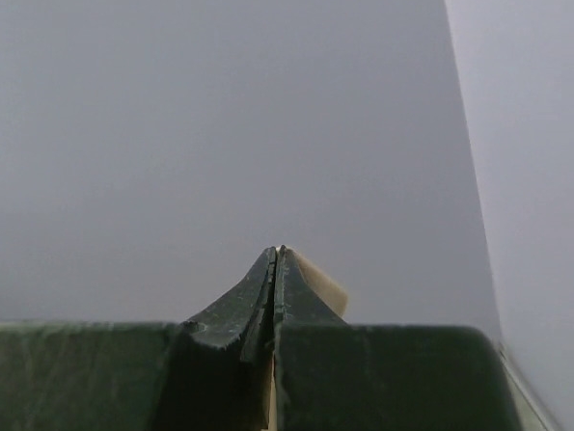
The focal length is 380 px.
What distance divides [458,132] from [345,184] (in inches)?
8.71

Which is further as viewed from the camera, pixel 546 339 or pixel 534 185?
pixel 546 339

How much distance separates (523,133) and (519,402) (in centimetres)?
51.1

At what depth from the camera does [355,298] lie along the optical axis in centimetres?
81.6

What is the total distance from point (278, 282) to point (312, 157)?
610 millimetres

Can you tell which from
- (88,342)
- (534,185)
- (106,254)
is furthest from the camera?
(106,254)

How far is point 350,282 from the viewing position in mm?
801

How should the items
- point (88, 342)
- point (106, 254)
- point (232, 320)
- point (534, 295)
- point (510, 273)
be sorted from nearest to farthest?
1. point (88, 342)
2. point (232, 320)
3. point (534, 295)
4. point (510, 273)
5. point (106, 254)

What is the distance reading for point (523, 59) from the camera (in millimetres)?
447

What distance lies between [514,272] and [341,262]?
0.32m

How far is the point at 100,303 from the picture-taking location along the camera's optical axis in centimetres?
84.3

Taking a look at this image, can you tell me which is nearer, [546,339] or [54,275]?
[546,339]

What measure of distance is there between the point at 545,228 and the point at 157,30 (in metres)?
0.67

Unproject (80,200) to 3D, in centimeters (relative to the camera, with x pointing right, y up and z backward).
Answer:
(-40.8, 3.1, -74.9)

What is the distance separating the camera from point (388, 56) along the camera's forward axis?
62.7 centimetres

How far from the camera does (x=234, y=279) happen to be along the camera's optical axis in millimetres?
807

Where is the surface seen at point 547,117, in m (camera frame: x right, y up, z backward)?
(0.305, 0.115, -0.434)

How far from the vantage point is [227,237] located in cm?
77.1

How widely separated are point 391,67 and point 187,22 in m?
0.35

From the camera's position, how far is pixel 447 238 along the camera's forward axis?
755 mm

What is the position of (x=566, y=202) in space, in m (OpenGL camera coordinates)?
(0.336, 0.016, -0.446)

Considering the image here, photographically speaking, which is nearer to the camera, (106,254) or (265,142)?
(265,142)

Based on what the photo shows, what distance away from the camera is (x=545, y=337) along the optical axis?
0.61m
